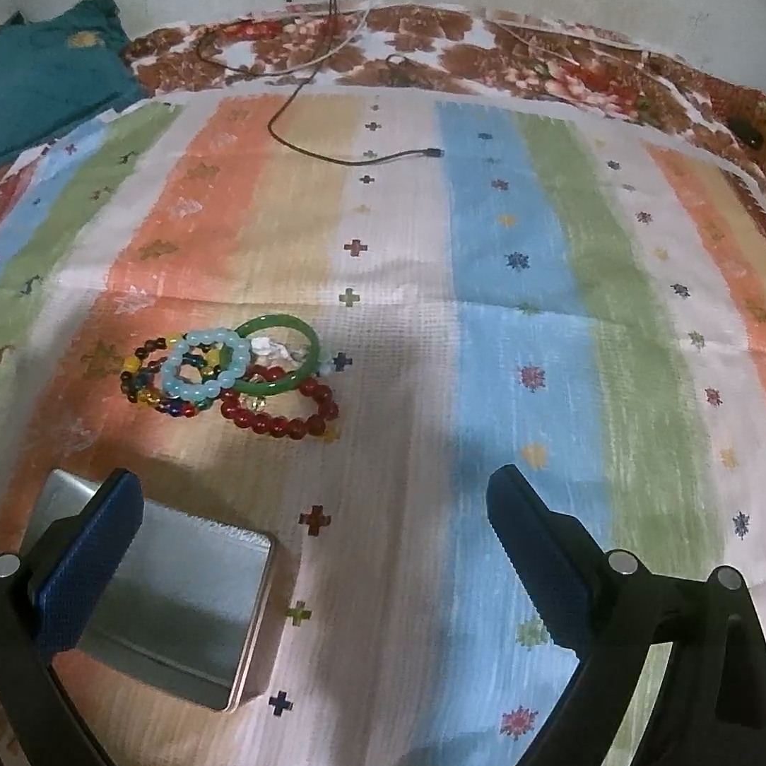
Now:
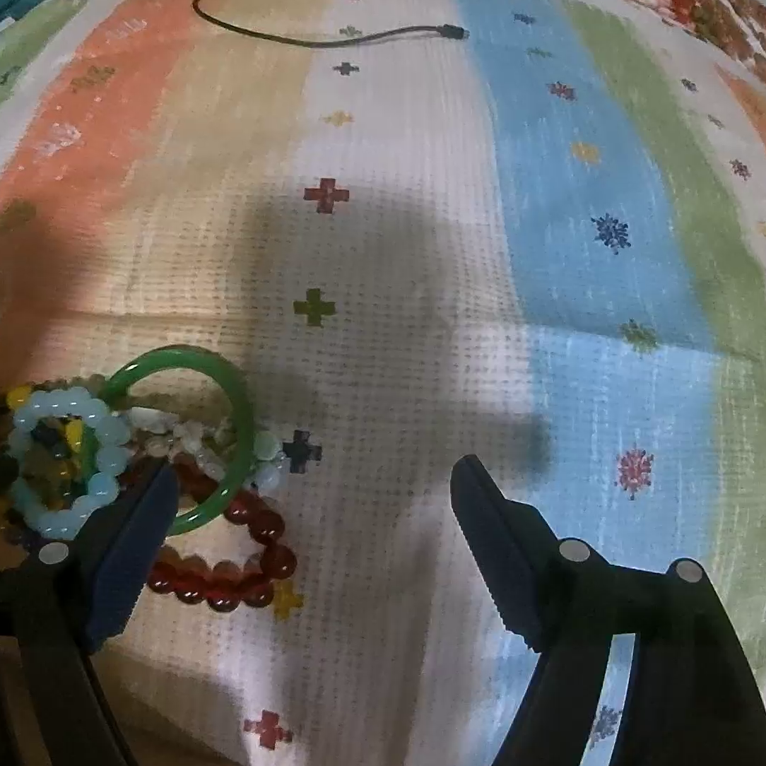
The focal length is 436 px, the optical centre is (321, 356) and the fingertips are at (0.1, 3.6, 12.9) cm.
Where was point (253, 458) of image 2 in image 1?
[317, 363]
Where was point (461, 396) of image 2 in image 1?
[423, 334]
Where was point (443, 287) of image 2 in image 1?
[413, 287]
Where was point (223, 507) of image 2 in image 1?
[298, 384]
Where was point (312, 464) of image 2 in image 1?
[347, 366]
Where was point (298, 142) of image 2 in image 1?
[339, 221]
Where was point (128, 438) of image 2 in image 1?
[247, 355]
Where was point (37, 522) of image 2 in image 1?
[185, 393]
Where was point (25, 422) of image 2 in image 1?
[180, 349]
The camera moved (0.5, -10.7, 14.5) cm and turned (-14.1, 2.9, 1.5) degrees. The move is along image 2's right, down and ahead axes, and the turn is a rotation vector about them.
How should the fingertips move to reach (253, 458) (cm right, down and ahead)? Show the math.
In image 1: (317, 363)
Lens distortion: small
Corrected for the turn = (317, 363) rotated by (14.1, -2.9, -1.5) degrees = (293, 254)
Parallax in y = 254 - 458 = -204 px
Pixels from centre = 254 - 356 = -102 px
Depth = (focal length · move down - pixels from centre · move ahead) / parallax = (436 · (-10.7) - (-102) · 14.5) / (-204) = (-4665.2 - (-1479)) / (-204) = -3186.2 / (-204) = 15.6 cm
Right of the camera = (x - centre x) · depth / focal length = (253 - 321) · 15.6 / 436 = -2.4 cm
Down from the camera = (y - centre y) · depth / focal length = (458 - 356) · 15.6 / 436 = 3.6 cm
From the fingertips = (right, down, depth) - fingertips = (-2.4, 3.6, 15.6) - (0.1, 3.6, 12.9) = (-2.5, 0.0, 2.7) cm
Between the fingers? no
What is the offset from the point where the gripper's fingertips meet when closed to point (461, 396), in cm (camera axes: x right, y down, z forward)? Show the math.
In image 1: (423, 334)
Lens distortion: small
Corrected for the turn = (423, 334) rotated by (14.1, -2.9, -1.5) degrees = (402, 221)
Parallax in y = 221 - 396 = -175 px
Pixels from centre = 221 - 356 = -135 px
Depth = (focal length · move down - pixels from centre · move ahead) / parallax = (436 · (-10.7) - (-135) · 14.5) / (-175) = (-4665.2 - (-1957.5)) / (-175) = -2707.7 / (-175) = 15.5 cm
Right of the camera ≈ 5.2 cm
Down from the camera ≈ 1.5 cm
From the fingertips = (right, down, depth) - fingertips = (5.2, 1.5, 15.5) - (0.1, 3.6, 12.9) = (5.1, -2.1, 2.6) cm
Between the fingers? no
